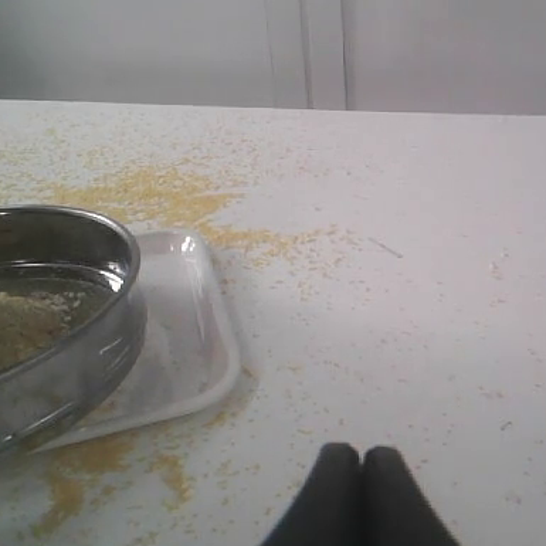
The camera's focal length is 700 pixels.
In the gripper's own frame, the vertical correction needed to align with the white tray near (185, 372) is 9.8 centimetres down.
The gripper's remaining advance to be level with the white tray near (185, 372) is 25.3 centimetres.
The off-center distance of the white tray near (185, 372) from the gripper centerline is 9.5 centimetres to the left.
